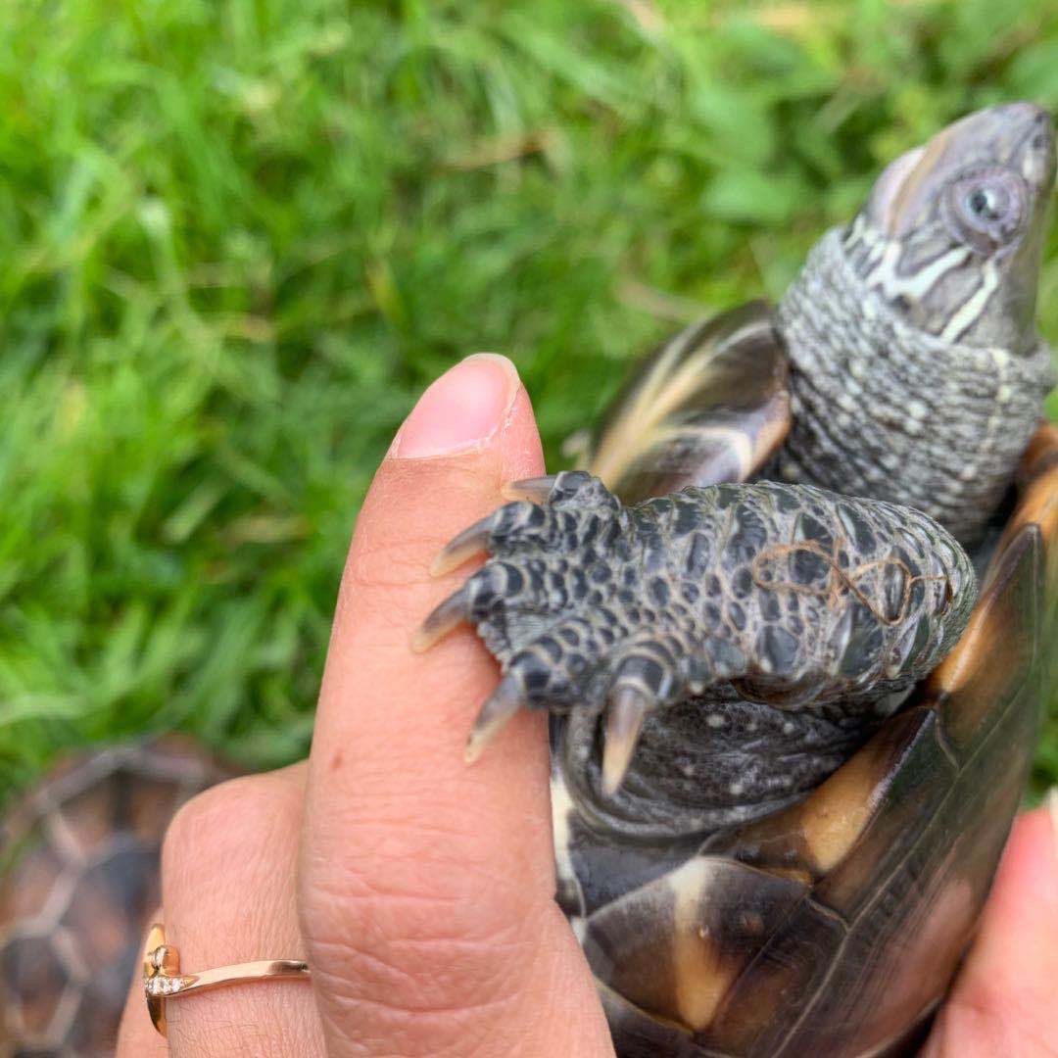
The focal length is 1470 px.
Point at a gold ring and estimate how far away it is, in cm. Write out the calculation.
Position in the image: (216, 978)
Endpoints: (143, 978), (308, 969)
Size in pixels = √((308 − 143)² + (978 − 969)²) = 165 px
Actual size ≈ 1.5 cm
Distance = focal length × actual size ÷ size in pixels = 1470 × 1.5 ÷ 165 = 13.4 cm
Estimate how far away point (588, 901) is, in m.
0.137
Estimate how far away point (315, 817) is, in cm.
11.4
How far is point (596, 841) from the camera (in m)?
0.140
